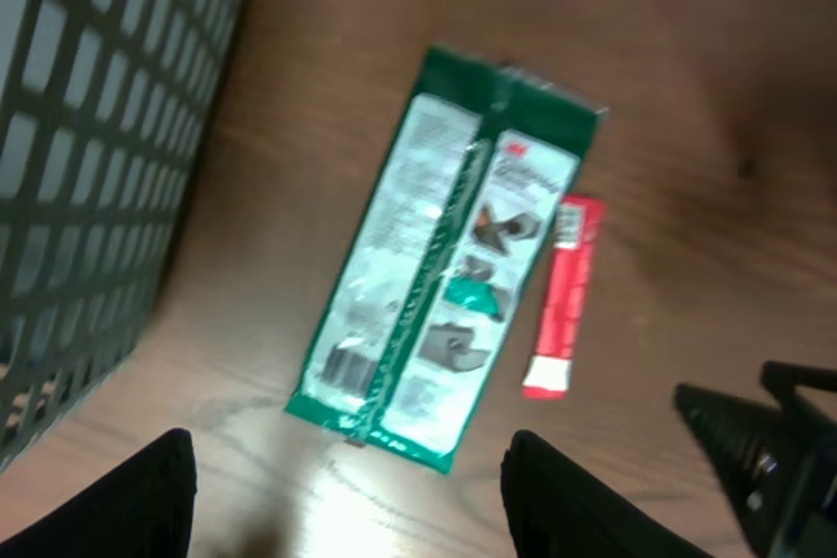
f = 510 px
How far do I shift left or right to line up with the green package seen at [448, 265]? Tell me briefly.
Best guess: 78 millimeters right.
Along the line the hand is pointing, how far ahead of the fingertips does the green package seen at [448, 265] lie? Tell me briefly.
About 272 millimeters, forward only.
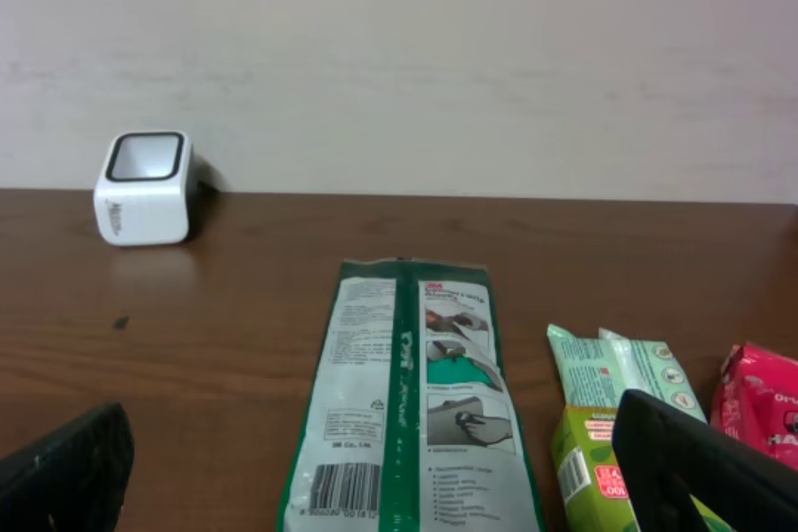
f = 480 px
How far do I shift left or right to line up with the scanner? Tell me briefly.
Best guess: 216 millimeters left.
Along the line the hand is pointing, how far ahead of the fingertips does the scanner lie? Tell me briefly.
About 388 millimeters, forward only.
